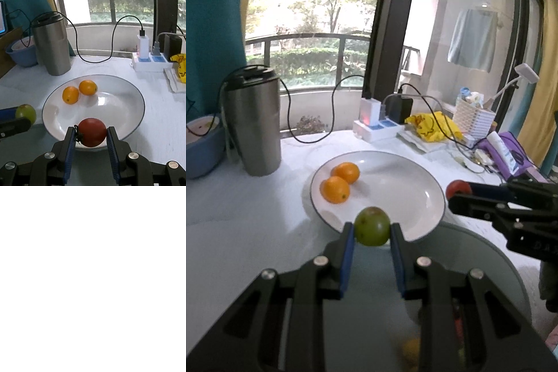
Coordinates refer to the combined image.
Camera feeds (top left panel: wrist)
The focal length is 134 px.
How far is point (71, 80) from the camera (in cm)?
28.9
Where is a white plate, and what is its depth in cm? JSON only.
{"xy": [120, 92], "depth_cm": 26.3}
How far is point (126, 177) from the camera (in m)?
0.07
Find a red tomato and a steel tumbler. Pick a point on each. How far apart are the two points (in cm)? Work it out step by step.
Red tomato: pixel (93, 132), depth ≈ 11.1 cm
Steel tumbler: pixel (51, 44), depth ≈ 30.7 cm
Difference in the image plane ≈ 18.6 cm
Depth difference = 30.7 − 11.1 = 19.6 cm
Total distance = √(difference in the image plane² + depth difference²) = √(18.6² + 19.6²) = 27.0 cm
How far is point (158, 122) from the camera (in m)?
0.21
